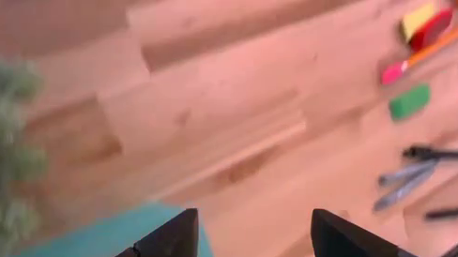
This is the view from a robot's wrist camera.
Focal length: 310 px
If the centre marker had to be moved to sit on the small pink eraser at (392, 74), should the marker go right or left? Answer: right
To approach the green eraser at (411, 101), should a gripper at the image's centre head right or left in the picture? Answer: right
